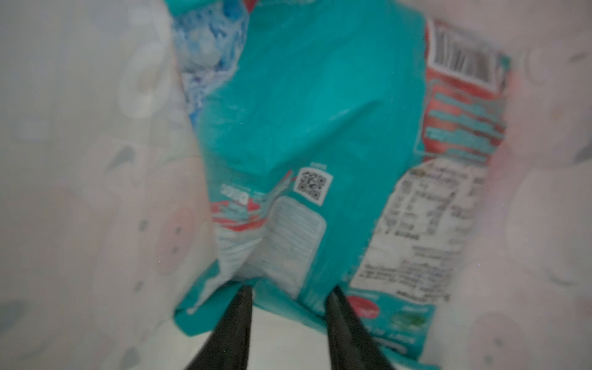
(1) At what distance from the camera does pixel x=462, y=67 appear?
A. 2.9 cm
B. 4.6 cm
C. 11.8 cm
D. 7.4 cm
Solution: D.
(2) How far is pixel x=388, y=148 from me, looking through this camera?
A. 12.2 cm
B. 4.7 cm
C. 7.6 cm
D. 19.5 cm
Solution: C.
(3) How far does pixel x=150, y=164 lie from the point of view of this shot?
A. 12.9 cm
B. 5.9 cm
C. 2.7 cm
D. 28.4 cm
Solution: A.
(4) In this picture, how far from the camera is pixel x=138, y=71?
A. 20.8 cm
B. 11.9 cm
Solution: B.
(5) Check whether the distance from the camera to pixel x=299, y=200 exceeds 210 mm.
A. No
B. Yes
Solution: A.
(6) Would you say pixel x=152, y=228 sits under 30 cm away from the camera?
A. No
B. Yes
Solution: B.
